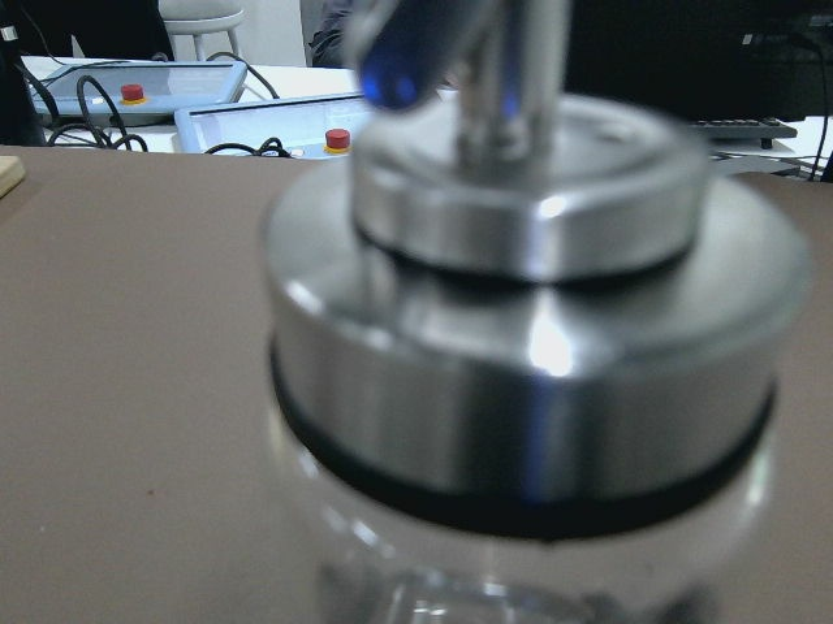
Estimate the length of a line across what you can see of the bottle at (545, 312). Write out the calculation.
Real size ≈ 29.4 cm
Edges: (273, 312), (795, 312)
Apparent size = 795 − 273 = 522 px
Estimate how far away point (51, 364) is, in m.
0.296
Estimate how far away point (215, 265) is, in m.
0.373
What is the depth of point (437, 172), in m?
0.279
